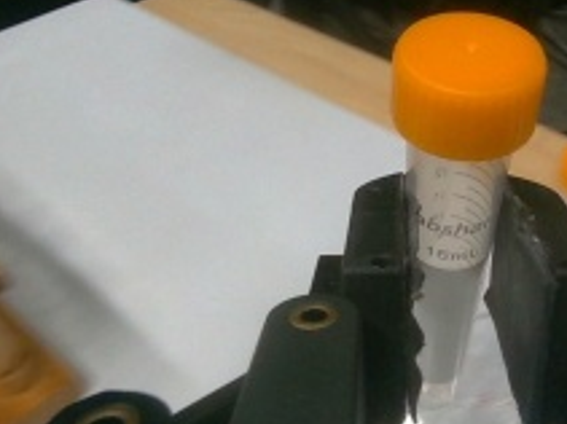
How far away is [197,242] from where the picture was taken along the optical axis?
0.350m

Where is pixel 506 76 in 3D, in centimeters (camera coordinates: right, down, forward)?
(2.3, -1.4, 5.8)

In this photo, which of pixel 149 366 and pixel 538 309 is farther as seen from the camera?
pixel 149 366

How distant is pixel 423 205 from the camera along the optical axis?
7.9 cm

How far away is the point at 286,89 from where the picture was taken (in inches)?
17.90

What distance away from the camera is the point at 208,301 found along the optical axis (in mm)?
318

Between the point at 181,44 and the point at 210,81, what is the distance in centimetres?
7.4

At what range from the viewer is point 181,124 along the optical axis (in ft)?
1.437

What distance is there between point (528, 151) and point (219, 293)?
237 millimetres

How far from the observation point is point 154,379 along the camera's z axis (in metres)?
0.290

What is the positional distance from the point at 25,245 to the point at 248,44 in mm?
279

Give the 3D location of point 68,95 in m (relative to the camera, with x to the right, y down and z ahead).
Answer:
(-0.162, -0.091, 0.485)

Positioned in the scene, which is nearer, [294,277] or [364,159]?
[294,277]

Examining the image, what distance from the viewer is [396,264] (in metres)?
0.073

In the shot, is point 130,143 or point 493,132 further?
point 130,143

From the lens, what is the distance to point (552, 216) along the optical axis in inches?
3.17

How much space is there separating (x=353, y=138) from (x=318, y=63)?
0.470ft

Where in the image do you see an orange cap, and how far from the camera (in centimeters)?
[466,87], 5.8 centimeters
